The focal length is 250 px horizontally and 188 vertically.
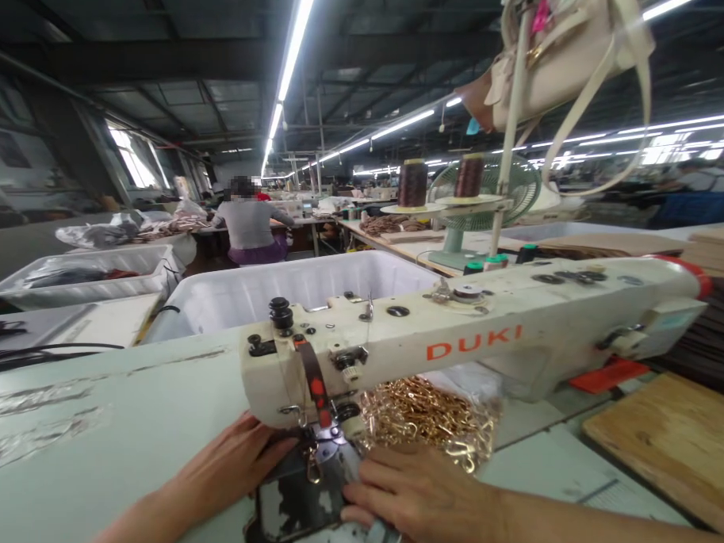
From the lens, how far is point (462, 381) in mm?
336

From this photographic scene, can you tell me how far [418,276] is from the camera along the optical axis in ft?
3.659

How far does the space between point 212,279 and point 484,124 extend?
3.736 feet

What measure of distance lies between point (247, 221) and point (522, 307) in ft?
5.419

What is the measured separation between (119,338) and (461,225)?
114.8cm

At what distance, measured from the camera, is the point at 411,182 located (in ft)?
1.534

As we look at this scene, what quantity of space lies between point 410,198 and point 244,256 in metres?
1.554

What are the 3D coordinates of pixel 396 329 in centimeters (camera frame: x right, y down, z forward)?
(2.9, 6.6, 22.0)

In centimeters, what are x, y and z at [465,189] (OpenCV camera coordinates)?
(20.7, -22.4, 52.7)

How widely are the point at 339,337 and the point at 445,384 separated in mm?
224

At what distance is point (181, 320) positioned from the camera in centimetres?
71.6

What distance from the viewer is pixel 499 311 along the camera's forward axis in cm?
25.3

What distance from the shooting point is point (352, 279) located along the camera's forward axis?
1.321 m

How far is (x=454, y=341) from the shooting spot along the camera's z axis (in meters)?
0.236

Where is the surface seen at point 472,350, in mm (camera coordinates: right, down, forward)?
(101, 99, 248)

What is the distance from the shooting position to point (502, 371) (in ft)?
1.185

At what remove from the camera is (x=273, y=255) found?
1831 mm
